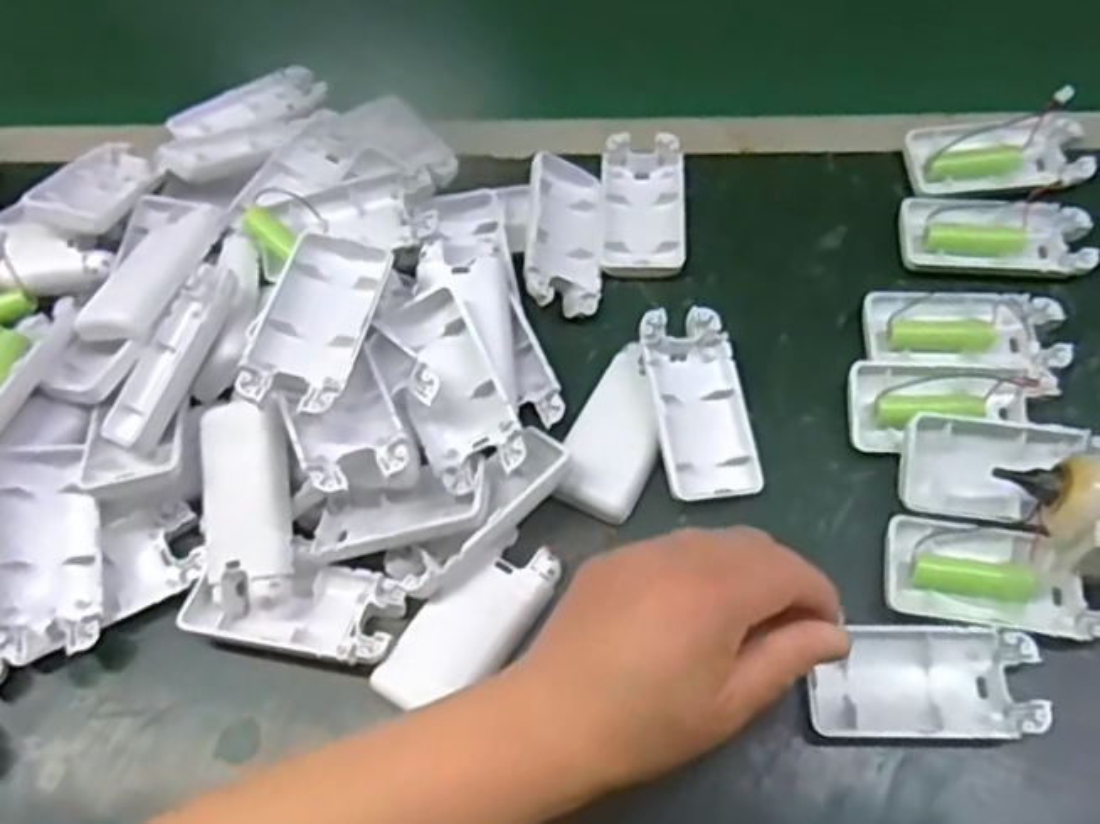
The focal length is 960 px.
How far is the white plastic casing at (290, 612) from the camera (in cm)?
42.3
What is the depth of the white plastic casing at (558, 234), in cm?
51.8
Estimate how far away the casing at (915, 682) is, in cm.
40.4
